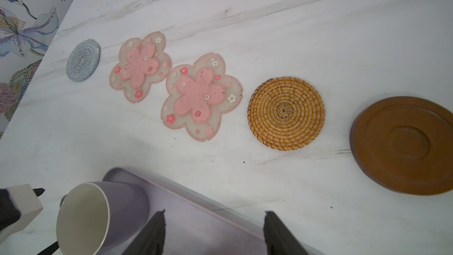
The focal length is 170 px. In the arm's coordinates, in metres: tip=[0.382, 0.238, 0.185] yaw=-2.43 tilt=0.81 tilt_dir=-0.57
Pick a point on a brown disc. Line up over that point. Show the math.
Brown disc: at (409, 138)
Where the gripper would land: (248, 200)
Gap right in the picture ≈ 0.196 m
Gap up in the picture ≈ 0.069 m
Picture right, in the arm's axes = (cos(yaw), sin(yaw)) = (cos(-2.43), sin(-2.43)) = (-0.757, -0.653)
Picture up, in the arm's axes = (-sin(yaw), cos(yaw)) = (0.653, -0.757)
Move = gap right × picture right + gap up × picture up = 0.196 × (-0.757, -0.653) + 0.069 × (0.653, -0.757) = (-0.103, -0.180) m
Goal = tip + move = (0.382, 0.238) + (-0.103, -0.180) = (0.279, 0.058) m
Length of the move = √((-0.103)² + (-0.180)²) = 0.207 m
Already lined up (within 0.02 m)? 0.207 ≥ 0.02, so no
